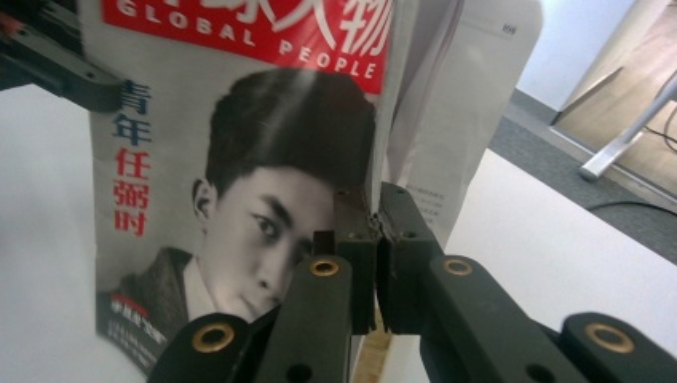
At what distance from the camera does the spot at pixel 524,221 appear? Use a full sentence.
In this image, the depth of the spot at pixel 524,221 is roughly 358 mm.
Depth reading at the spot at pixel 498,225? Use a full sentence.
In camera coordinates, the spot at pixel 498,225 has a depth of 350 mm.
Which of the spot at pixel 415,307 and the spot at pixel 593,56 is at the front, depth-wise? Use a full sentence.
In the comparison between the spot at pixel 415,307 and the spot at pixel 593,56, the closer to the camera is the spot at pixel 415,307.
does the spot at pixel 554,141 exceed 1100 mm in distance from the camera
Yes.
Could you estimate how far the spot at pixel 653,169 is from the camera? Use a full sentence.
The camera is separated from the spot at pixel 653,169 by 1511 mm.
